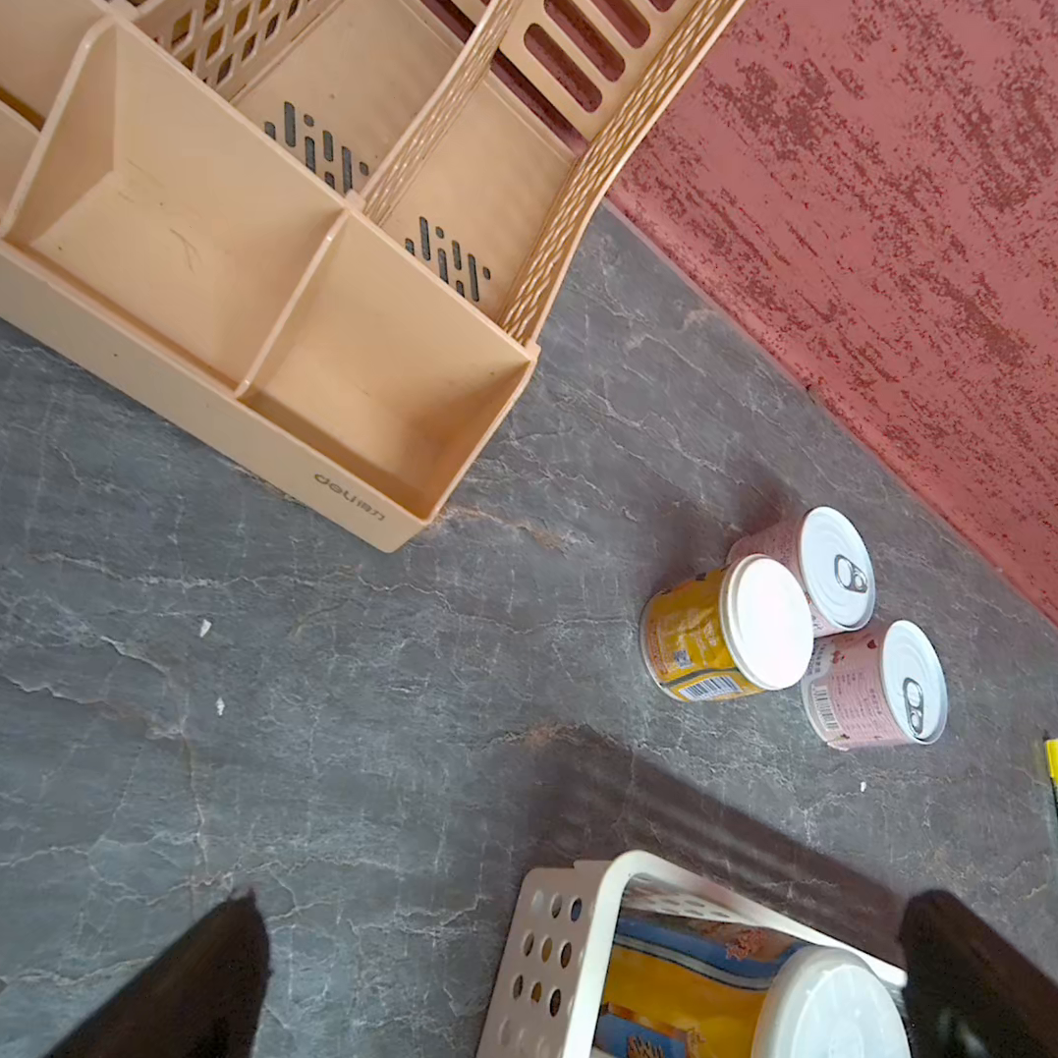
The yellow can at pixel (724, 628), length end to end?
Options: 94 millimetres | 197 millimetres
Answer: 94 millimetres
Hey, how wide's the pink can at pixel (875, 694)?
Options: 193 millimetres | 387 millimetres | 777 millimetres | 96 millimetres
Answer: 96 millimetres
